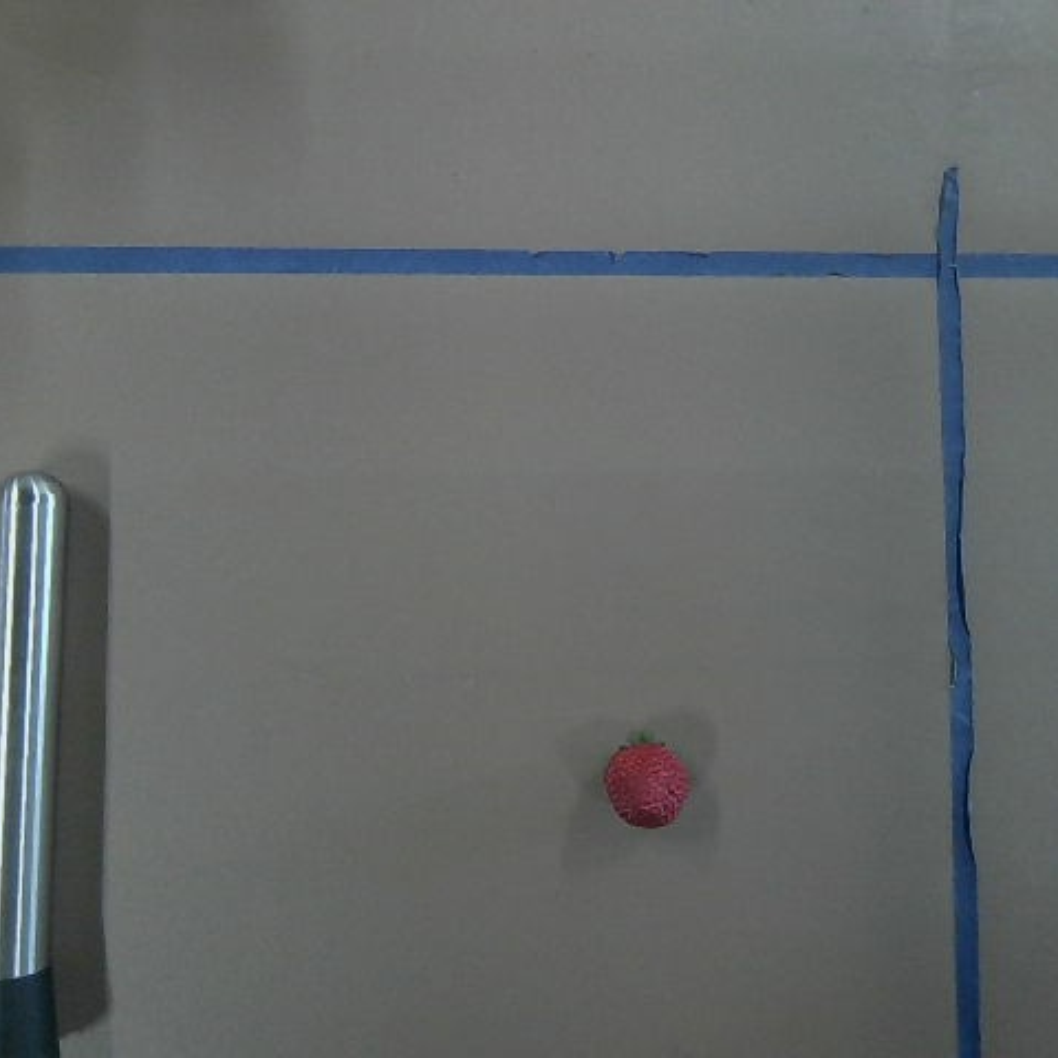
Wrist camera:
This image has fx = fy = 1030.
Input: Give your best guess for how wide the strawberry near column 646, row 776 is. Roughly is fine.
Output: about 30 mm
